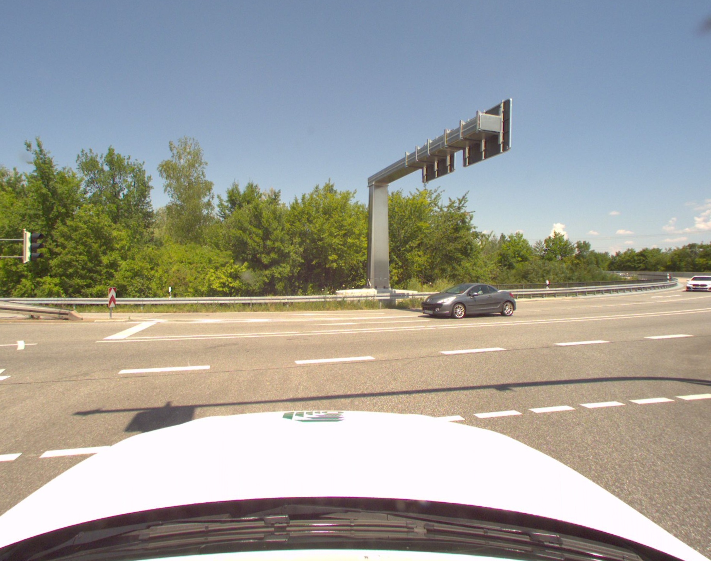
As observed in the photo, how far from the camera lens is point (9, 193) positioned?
26.6 meters

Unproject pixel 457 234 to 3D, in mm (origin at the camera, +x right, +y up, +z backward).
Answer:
(7577, 3546, -29960)

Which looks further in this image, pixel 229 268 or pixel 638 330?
pixel 229 268

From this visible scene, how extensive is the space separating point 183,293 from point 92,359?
15.9 m

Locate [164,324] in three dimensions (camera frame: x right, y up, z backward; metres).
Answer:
(-6.77, -1.54, -12.52)

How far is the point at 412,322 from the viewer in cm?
1361

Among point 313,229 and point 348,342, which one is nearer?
point 348,342

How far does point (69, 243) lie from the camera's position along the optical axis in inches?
785

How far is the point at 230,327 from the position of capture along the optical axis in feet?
38.4

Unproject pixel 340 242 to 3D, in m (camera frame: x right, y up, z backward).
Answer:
(-1.05, 2.30, -22.56)

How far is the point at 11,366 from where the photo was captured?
19.1ft

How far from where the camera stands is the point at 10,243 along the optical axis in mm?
19775

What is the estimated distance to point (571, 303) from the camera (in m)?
23.8

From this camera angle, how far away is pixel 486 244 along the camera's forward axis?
3482 cm

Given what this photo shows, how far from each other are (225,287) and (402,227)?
45.6ft

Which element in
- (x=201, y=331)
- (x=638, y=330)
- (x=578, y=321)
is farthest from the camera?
(x=578, y=321)

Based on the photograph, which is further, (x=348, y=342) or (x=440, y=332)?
(x=440, y=332)

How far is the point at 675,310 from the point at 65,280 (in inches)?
1200

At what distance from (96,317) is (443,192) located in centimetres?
2864

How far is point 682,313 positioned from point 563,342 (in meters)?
12.1

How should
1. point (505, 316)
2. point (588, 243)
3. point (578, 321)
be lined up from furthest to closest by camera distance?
point (588, 243)
point (505, 316)
point (578, 321)

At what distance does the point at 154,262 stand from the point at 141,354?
1740 centimetres

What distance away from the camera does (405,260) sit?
2954cm
